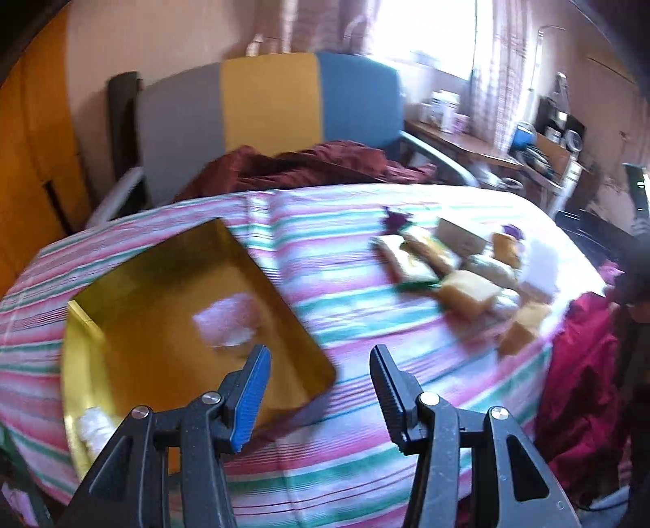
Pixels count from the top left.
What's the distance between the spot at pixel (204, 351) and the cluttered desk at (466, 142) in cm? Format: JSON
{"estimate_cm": 138.1}
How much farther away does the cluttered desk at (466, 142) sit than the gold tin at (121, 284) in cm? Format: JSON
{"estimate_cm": 68.0}
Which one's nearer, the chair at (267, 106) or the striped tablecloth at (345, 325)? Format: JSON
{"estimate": "striped tablecloth"}
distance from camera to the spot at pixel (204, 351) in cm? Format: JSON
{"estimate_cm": 24.7}
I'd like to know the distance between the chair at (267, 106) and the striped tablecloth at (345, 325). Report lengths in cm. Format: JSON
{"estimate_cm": 89.3}
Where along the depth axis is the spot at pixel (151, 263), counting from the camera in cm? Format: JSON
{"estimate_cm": 29.8}
